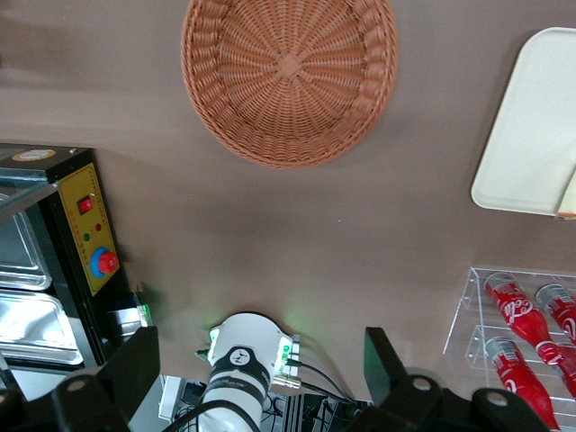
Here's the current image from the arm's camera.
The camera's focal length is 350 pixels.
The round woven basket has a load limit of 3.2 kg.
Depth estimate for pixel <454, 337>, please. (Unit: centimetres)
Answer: Looks like 73.3 centimeters.
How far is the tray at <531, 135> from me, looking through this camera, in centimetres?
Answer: Around 52.4 centimeters.
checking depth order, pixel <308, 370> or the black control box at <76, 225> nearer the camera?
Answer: The black control box at <76, 225>, it seems.
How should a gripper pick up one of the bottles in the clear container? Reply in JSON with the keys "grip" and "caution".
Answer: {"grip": "close gently around the body of the bottle", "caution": "lift slowly so it does not knock the other bottles"}
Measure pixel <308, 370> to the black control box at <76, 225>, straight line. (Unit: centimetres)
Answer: Close to 59.2 centimeters.
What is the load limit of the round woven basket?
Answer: The load limit of the round woven basket is 3.2 kg.
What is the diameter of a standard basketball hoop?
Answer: 18 inches (about 46 cm)
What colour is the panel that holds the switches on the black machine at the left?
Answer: Yellow
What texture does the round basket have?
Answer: It has a woven wicker texture with strands radiating out from the centre.
